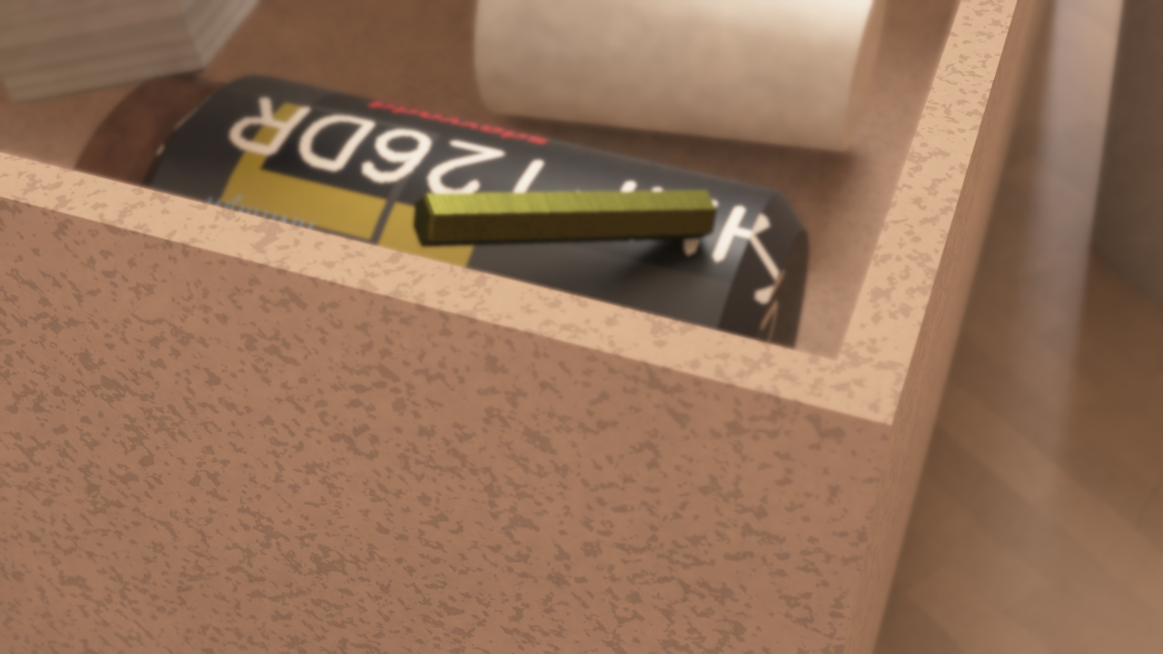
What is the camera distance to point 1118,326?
0.392 m

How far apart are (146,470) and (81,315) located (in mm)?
22

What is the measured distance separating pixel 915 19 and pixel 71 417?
0.368m

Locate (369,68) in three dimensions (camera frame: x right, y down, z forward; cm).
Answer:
(-6.1, -7.4, 46.1)

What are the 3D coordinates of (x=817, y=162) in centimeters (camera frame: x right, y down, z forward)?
(6.4, -4.4, 43.2)

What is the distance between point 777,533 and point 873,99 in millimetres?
329

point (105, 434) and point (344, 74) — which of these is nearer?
point (105, 434)

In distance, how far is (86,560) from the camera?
0.186m

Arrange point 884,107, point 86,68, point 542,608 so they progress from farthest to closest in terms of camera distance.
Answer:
point 884,107 → point 86,68 → point 542,608

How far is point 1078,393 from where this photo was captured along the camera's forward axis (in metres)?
0.375

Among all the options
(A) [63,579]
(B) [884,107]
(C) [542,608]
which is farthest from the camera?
(B) [884,107]

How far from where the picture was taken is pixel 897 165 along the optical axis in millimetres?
431

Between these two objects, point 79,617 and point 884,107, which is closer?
point 79,617

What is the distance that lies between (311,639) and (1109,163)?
0.279 metres

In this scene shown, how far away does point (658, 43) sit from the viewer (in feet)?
1.296

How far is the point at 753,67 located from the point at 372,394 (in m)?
0.261

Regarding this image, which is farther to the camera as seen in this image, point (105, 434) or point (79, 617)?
point (79, 617)

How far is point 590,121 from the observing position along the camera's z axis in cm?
42.3

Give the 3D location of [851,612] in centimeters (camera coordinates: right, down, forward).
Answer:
(2.5, 2.6, 14.7)

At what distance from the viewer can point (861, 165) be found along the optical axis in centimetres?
43.1

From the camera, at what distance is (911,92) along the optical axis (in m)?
0.457

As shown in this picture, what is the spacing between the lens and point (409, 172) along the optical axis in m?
0.293

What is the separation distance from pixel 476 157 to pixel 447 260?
25 millimetres
